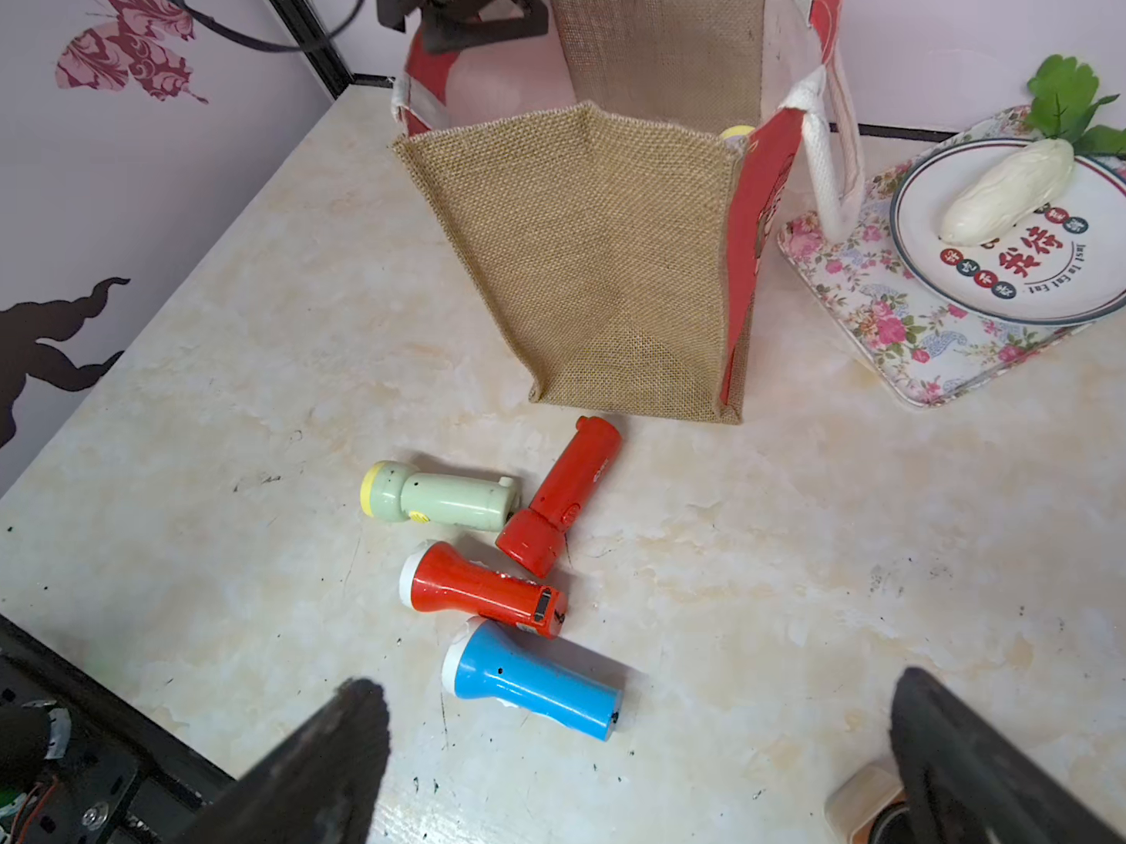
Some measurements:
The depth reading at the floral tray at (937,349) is 43 cm.
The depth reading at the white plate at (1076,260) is 44 cm.
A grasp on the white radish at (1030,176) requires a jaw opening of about 5 cm.
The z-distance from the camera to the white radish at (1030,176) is 43 cm.
